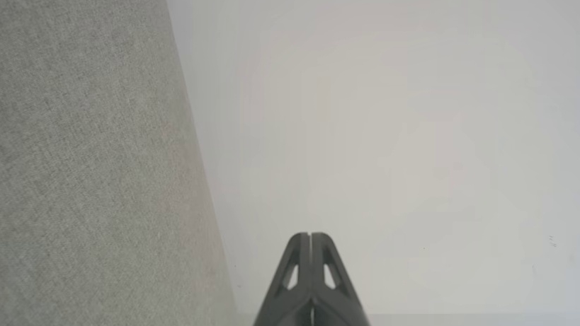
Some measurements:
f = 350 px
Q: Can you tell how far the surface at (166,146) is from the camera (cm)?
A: 32.4 cm
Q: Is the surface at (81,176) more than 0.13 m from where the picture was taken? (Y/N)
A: Y
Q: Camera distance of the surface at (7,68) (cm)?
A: 16.3 cm
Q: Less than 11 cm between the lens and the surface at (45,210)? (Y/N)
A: N
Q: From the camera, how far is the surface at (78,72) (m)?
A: 0.209 m
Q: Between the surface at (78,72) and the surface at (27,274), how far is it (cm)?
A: 11.3 cm
